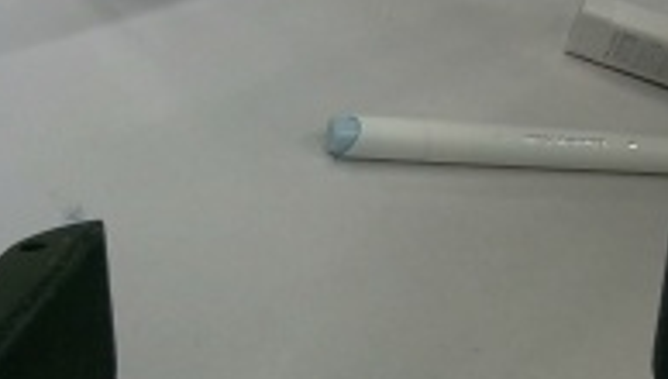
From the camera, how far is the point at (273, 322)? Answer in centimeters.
Approx. 17.8cm
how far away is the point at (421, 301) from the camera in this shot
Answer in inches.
Approx. 7.6in
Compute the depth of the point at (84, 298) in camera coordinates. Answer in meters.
Approx. 0.084m
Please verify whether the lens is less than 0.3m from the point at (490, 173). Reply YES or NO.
YES
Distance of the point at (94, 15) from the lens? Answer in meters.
Approx. 0.253m
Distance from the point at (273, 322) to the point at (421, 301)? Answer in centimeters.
Approx. 4.0cm
